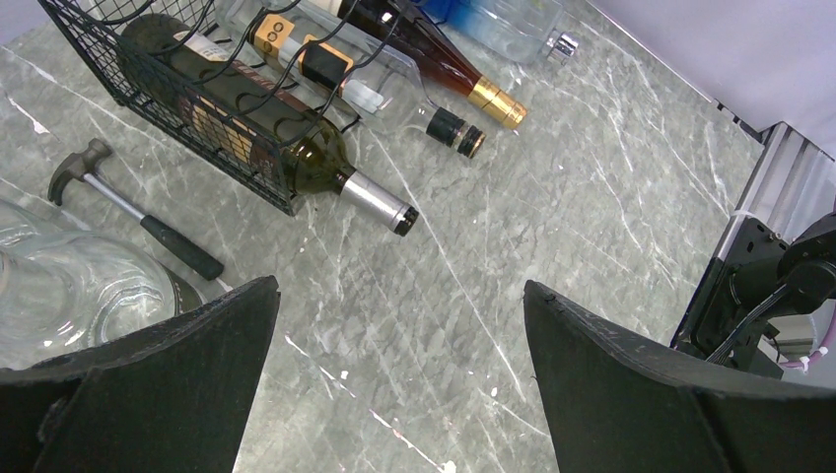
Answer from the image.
Query: If you edit the photo so the hammer at (77, 168) and the slender amber wine bottle at (317, 169) trade places, would the slender amber wine bottle at (317, 169) then be on the left or right of the hammer at (77, 168)?
Result: left
Query: The gripper is over the hammer at (77, 168) and must go to the slender amber wine bottle at (317, 169). Which way across the image should it move, right or left?
Result: right
